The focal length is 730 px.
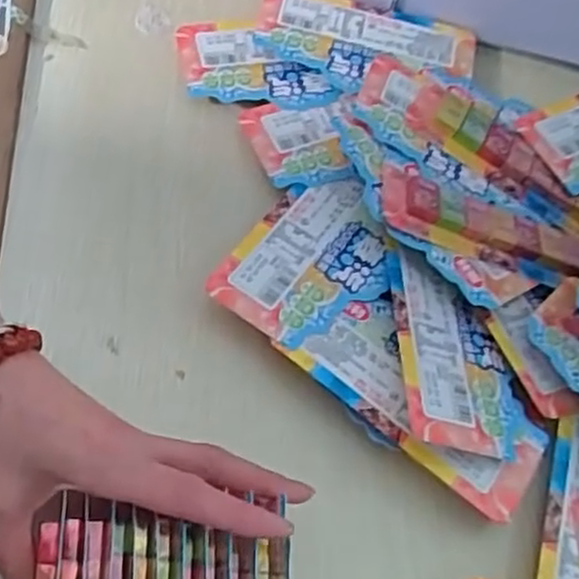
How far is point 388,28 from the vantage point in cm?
49.8

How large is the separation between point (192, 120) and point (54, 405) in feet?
0.761

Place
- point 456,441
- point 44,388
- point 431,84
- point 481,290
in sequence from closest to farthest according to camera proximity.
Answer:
1. point 44,388
2. point 456,441
3. point 481,290
4. point 431,84

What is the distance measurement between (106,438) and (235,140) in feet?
0.729

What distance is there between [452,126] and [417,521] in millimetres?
235

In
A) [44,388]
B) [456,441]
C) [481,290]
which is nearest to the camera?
[44,388]

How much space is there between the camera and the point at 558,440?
40.0 centimetres

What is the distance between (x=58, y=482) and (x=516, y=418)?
23.6 cm

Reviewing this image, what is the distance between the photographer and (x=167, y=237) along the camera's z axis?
0.428 metres

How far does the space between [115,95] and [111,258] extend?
12.1 centimetres

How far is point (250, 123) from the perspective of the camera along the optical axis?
462 millimetres

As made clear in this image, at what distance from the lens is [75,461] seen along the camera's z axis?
29.7cm

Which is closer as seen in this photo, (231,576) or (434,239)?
(231,576)

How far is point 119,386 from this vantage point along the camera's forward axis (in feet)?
1.286

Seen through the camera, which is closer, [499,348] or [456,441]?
[456,441]

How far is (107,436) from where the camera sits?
0.305 meters

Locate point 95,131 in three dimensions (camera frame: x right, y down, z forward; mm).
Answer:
(-125, -102, 462)

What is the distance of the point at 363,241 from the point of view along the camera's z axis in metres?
0.431

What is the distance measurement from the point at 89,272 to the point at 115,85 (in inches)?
5.43

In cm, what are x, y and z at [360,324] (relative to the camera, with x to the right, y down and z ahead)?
(3.8, 1.9, 40.5)

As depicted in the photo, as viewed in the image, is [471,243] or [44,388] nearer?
[44,388]

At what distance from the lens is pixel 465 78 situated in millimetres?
488

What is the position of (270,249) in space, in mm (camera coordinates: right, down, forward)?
(-11, -23, 415)
